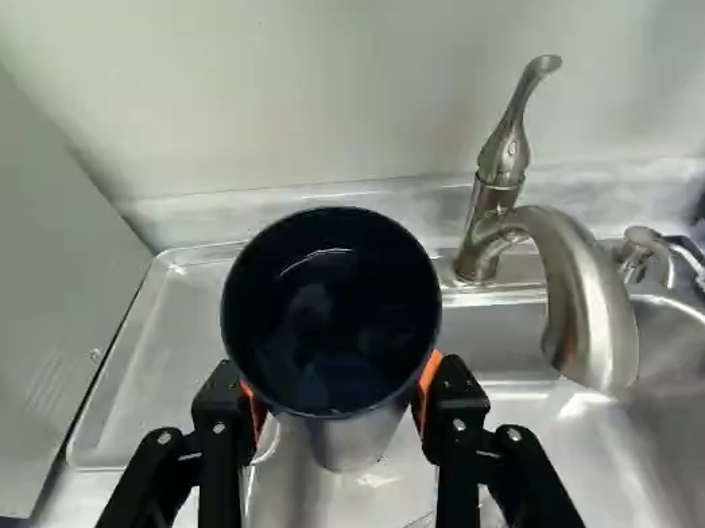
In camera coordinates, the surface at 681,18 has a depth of 34cm.
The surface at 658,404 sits 46cm from the camera.
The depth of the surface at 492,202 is 35cm.
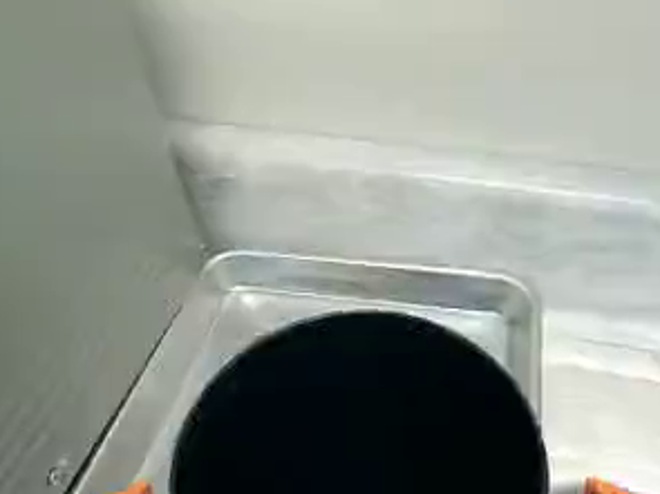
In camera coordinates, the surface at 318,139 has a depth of 38cm.
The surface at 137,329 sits 32cm from the camera.
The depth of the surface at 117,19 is 29cm.
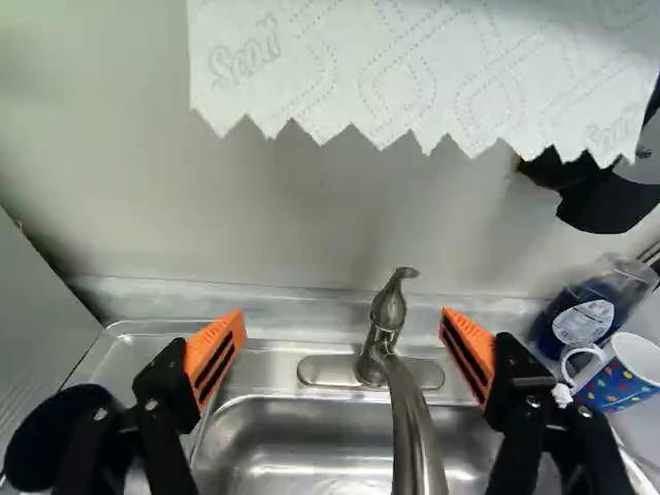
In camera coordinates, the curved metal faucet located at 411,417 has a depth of 21cm.
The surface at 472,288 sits 47cm from the camera.
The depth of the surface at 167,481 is 8cm.
